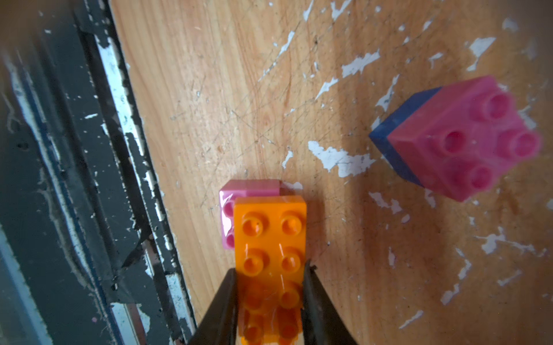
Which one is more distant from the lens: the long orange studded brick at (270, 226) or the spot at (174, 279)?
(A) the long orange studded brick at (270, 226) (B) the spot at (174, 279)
B
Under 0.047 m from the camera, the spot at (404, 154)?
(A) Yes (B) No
B
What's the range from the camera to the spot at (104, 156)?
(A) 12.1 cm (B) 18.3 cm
A
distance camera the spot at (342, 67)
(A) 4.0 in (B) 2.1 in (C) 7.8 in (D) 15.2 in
A
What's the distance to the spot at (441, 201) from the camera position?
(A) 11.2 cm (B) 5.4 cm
A
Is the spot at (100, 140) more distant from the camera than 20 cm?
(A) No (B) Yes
A
